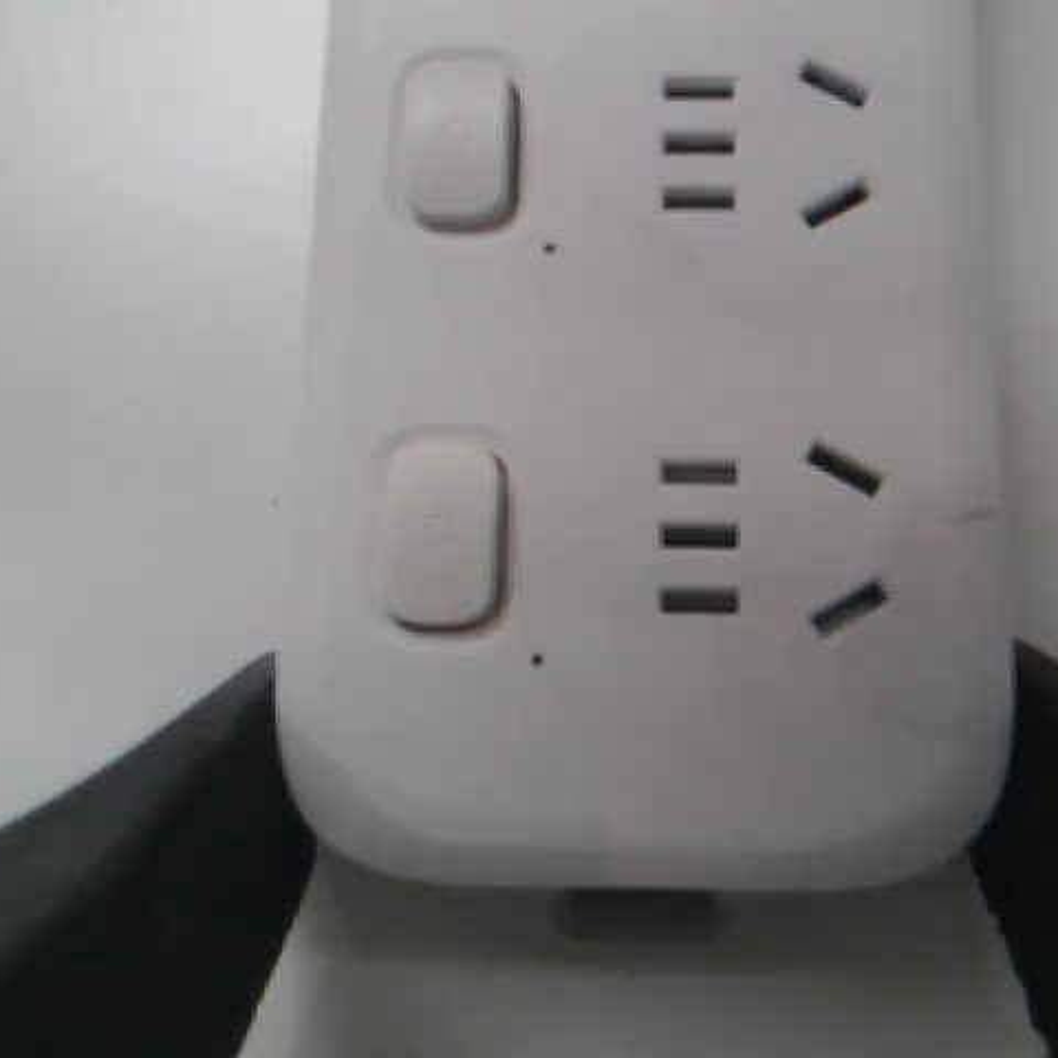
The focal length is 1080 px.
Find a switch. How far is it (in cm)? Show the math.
Pixel: (455, 137)
Edges: (394, 139), (518, 145)
Size in pixels = √((518 - 394)² + (145 - 139)²) = 124 px
True size ≈ 1.3 cm
Depth = focal length × true size / size in pixels = 1080 × 1.3 / 124 = 11.3 cm
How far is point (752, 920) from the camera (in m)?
0.127
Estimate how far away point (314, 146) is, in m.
0.150
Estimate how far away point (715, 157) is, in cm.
11.6
